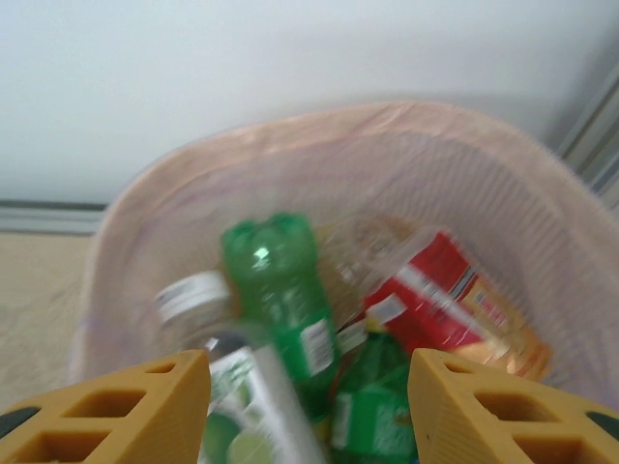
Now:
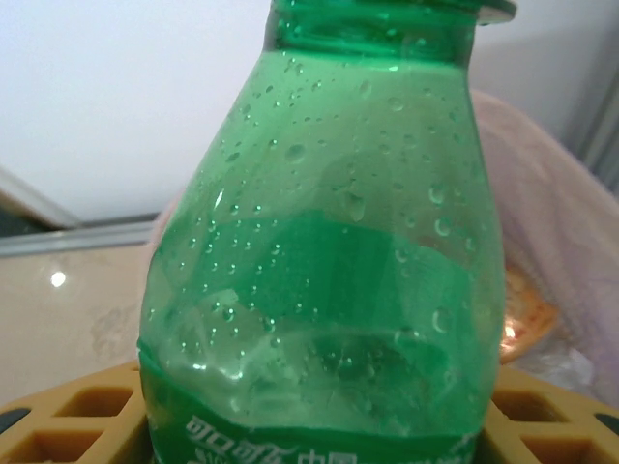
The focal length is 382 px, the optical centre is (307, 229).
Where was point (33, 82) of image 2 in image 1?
out of view
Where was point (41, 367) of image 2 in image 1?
out of view
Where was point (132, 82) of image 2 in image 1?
[84, 44]
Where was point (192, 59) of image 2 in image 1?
[164, 35]
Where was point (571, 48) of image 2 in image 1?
[530, 113]
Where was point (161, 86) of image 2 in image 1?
[118, 57]
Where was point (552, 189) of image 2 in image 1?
[559, 227]
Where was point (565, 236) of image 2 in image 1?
[566, 276]
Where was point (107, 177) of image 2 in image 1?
[22, 150]
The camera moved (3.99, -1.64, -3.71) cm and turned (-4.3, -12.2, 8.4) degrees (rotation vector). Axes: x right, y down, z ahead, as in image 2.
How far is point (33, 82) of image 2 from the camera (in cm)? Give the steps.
Match in image 1: out of view, so can't triangulate
Depth by eye ≈ 49.8 cm
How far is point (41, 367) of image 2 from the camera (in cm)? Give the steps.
Match in image 1: out of view, so can't triangulate
Depth by eye ≈ 59.2 cm
